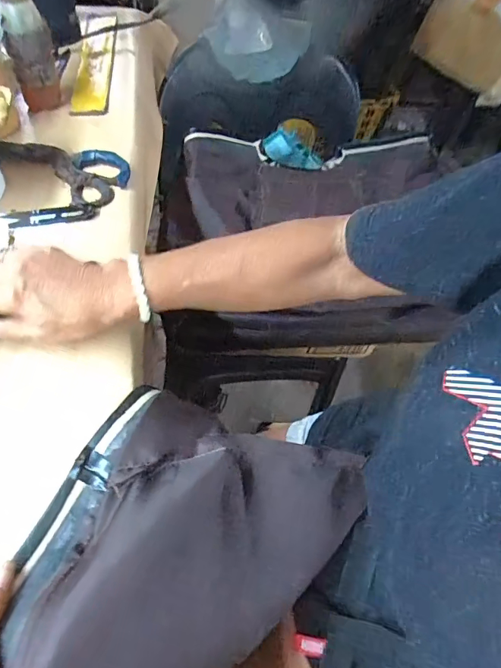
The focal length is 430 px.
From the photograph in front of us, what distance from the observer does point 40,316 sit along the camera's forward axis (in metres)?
0.302

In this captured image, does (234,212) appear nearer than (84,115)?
No

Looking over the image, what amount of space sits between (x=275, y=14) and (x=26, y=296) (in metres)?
0.664

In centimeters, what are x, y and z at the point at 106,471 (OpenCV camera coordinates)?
(-10.7, 10.1, 29.8)

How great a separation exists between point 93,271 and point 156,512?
7.27 inches

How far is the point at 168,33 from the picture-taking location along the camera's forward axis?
0.771 m

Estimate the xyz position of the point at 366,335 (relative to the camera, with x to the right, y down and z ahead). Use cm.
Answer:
(15.8, 0.3, 64.1)

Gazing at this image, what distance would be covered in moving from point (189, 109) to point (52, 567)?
81.1 centimetres

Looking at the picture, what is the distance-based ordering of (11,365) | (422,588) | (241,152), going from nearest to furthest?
(422,588) < (11,365) < (241,152)

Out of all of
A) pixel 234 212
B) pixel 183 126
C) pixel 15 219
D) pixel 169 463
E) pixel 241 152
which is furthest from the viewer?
pixel 183 126

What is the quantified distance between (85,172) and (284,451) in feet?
1.186

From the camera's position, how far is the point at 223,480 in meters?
0.297

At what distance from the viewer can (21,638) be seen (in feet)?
0.700

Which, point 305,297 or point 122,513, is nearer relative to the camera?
point 122,513

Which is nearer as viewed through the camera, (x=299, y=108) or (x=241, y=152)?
(x=241, y=152)

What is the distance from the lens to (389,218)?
0.301 m

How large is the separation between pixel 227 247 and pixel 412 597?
0.264 metres

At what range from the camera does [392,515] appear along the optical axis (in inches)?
11.55

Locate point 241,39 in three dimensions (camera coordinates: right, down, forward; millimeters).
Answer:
(-26, -550, 815)

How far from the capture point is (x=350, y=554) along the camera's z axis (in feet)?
1.261

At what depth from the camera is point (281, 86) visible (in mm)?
815

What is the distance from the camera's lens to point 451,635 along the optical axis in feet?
0.753

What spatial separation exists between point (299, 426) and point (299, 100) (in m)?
0.679
